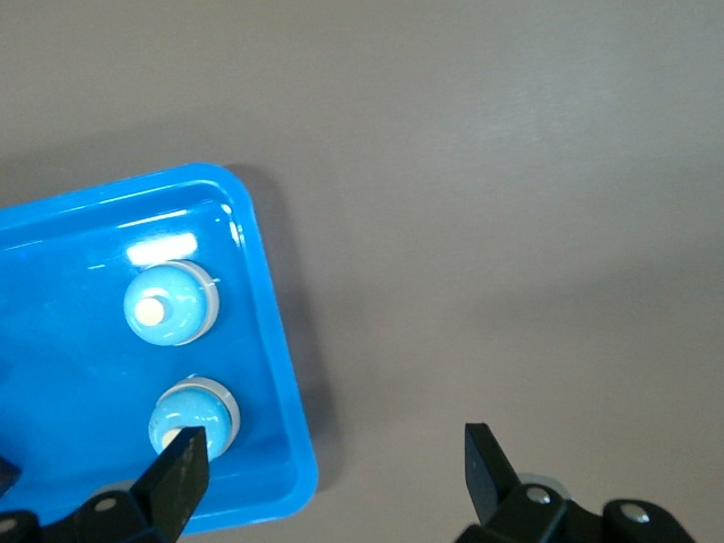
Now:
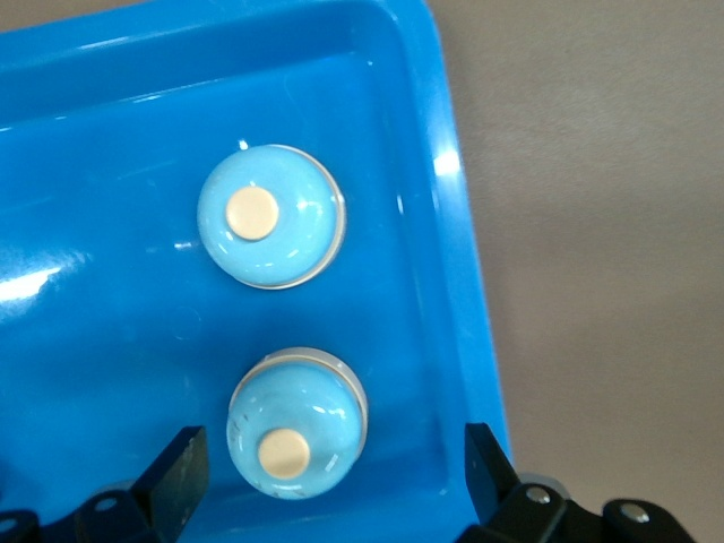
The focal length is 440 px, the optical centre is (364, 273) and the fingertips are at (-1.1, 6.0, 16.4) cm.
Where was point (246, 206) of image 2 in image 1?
[145, 309]
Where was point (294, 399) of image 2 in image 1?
[185, 411]
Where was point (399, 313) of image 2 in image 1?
[254, 353]
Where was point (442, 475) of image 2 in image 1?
[287, 453]
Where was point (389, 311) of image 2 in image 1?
[248, 352]
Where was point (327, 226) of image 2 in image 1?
[200, 306]
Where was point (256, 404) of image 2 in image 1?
[164, 414]
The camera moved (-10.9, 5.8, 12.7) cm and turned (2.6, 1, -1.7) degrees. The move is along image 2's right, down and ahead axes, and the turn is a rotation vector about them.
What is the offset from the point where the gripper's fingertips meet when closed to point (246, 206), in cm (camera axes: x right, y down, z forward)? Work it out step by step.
In image 1: (145, 309)
Lens distortion: small
Corrected for the turn = (145, 309) rotated by (-2.6, -1, 1.7) degrees = (133, 323)
Parallax in y = 323 − 206 = 117 px
Pixels from centre = 323 − 273 = 50 px
Depth = (focal length × move down − pixels from centre × move ahead) / parallax = (440 × 5.8 − 50 × 12.7) / 117 = (2552 − 635) / 117 = 1917 / 117 = 16.4 cm
Right of the camera = (x − centre x) × depth / focal length = (246 − 364) × 16.4 / 440 = -4.4 cm
Down from the camera = (y − centre y) × depth / focal length = (206 − 273) × 16.4 / 440 = -2.5 cm
From the fingertips = (right, down, depth) − fingertips = (-4.4, -2.5, 16.4) − (-1.1, 6.0, 16.4) = (-3.3, -8.5, 0.0) cm
Between the fingers? no
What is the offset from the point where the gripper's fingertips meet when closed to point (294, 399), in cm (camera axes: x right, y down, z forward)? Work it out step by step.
In image 1: (185, 411)
Lens distortion: small
Corrected for the turn = (185, 411) rotated by (-2.6, -1, 1.7) degrees = (169, 429)
Parallax in x = 169 − 294 = -125 px
Pixels from centre = 169 − 364 = -195 px
Depth = (focal length × move right − pixels from centre × move ahead) / parallax = (440 × (-10.9) − (-195) × 12.7) / (-125) = (-4796 − (-2476.5)) / (-125) = -2319.5 / (-125) = 18.6 cm
Right of the camera = (x − centre x) × depth / focal length = (294 − 364) × 18.6 / 440 = -3.0 cm
Down from the camera = (y − centre y) × depth / focal length = (399 − 273) × 18.6 / 440 = 5.3 cm
From the fingertips = (right, down, depth) − fingertips = (-3.0, 5.3, 18.6) − (-1.1, 6.0, 16.4) = (-1.9, -0.7, 2.2) cm
Between the fingers? no
